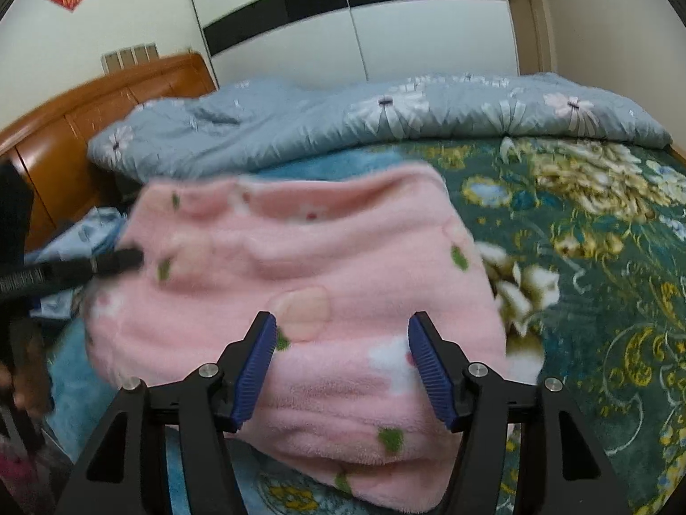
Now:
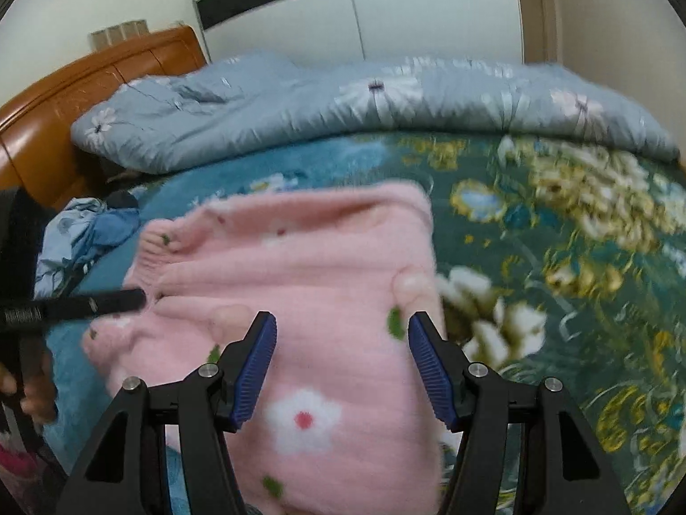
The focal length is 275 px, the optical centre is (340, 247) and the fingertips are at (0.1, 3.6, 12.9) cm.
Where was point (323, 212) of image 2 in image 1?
[350, 194]
